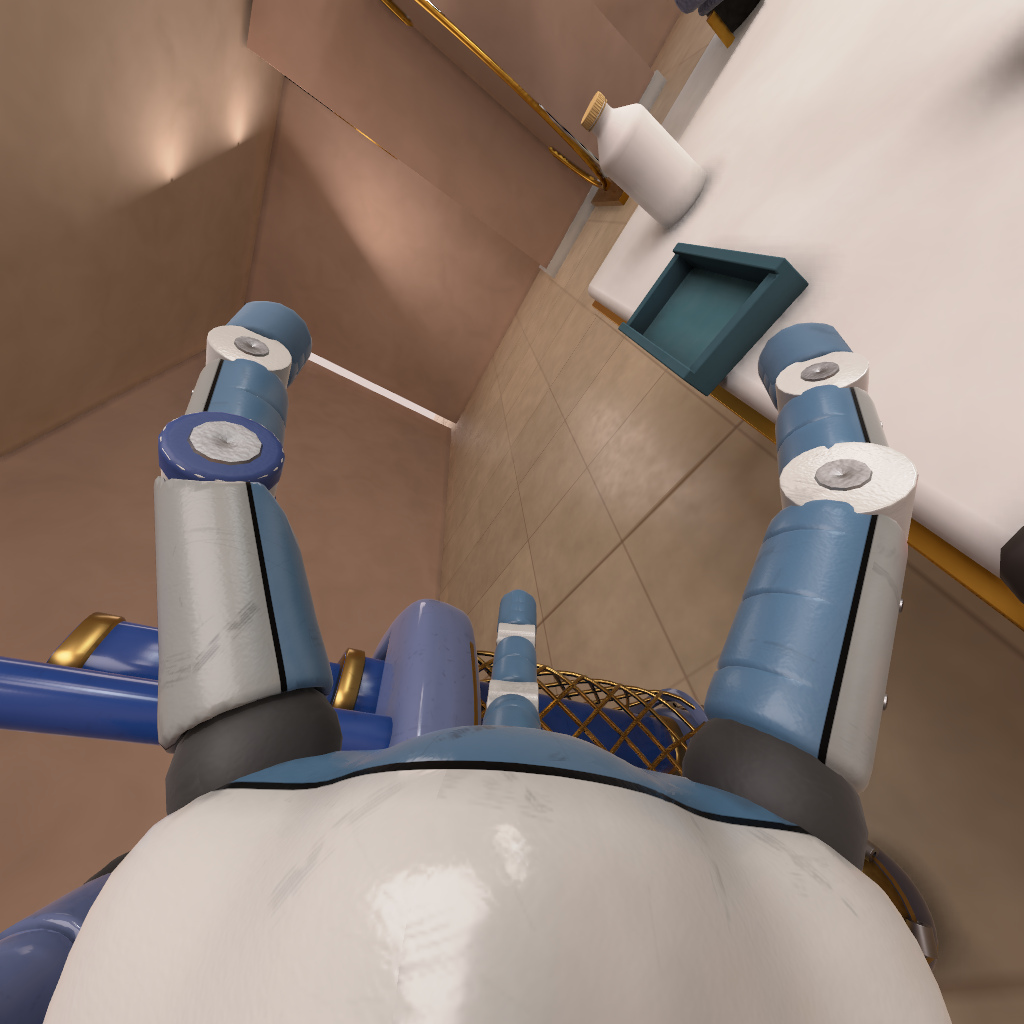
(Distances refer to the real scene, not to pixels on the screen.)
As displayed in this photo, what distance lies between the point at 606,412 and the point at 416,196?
4.031 meters

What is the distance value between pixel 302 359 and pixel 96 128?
12.303 feet

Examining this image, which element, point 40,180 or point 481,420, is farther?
point 481,420

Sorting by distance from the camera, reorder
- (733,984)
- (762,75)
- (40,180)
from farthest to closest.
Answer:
(40,180) > (762,75) > (733,984)

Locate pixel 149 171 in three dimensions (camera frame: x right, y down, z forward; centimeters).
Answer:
(-249.6, -234.4, 261.3)

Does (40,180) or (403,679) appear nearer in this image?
(403,679)

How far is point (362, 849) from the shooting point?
0.083 ft

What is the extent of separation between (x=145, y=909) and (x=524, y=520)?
2499mm

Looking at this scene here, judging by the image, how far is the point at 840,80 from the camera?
454 millimetres

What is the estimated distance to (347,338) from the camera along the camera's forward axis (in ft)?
16.756

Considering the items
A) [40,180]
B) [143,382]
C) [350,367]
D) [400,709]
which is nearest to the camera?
[400,709]

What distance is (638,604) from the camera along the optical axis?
4.620ft

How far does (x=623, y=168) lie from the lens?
2.011 feet

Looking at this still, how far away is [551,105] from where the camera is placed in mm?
3306

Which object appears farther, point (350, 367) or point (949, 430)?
point (350, 367)

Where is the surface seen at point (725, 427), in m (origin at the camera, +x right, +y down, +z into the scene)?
(0.764, -0.302, 1.358)

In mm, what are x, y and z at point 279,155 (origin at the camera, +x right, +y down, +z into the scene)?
(-2434, -3733, 3974)

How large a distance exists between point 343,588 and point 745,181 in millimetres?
3195

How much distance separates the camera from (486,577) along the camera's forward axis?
2731 millimetres

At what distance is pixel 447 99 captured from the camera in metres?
3.226

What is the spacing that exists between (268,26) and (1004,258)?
493.7 centimetres

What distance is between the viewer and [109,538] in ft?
7.884

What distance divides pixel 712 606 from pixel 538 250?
4.119 metres
